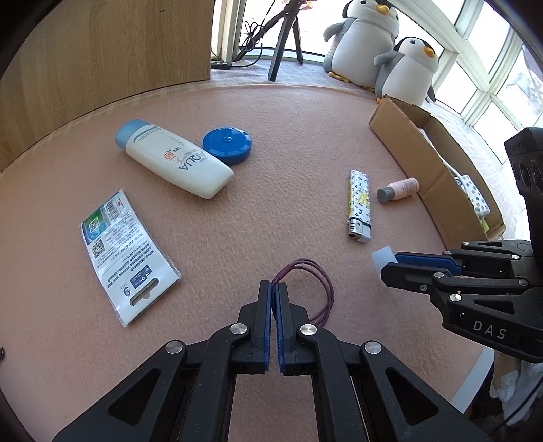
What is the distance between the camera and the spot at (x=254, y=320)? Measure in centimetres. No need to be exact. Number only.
9

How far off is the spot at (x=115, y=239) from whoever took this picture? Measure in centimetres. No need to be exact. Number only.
13

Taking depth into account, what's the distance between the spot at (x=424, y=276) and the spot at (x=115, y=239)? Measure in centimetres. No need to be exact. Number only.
22

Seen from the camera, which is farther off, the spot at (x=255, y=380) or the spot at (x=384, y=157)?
spot at (x=384, y=157)

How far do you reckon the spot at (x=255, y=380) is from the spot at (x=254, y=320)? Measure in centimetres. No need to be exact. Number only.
6

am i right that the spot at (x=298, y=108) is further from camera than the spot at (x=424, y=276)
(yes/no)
Yes

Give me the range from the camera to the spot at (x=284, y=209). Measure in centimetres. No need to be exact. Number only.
18

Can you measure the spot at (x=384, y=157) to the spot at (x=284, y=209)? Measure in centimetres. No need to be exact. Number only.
19

